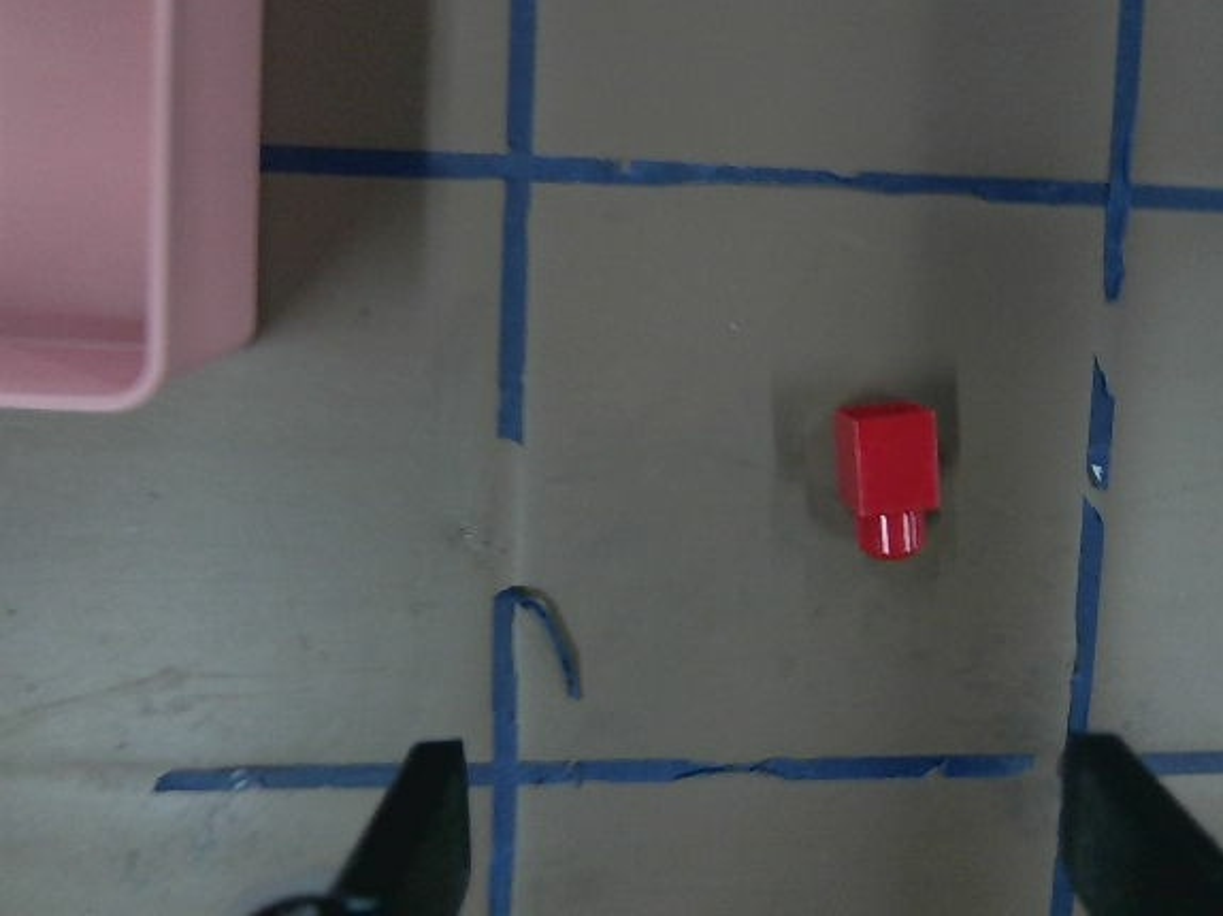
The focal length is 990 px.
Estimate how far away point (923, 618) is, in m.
0.408
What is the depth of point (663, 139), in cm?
37.6
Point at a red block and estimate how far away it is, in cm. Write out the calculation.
Pixel: (887, 442)
Edge pixels: (841, 484), (938, 478)
Size in pixels = √((938 − 841)² + (484 − 478)²) = 97 px
True size ≈ 3.6 cm
Distance = focal length × true size / size in pixels = 990 × 3.6 / 97 = 36.7 cm
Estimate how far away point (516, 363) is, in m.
0.380
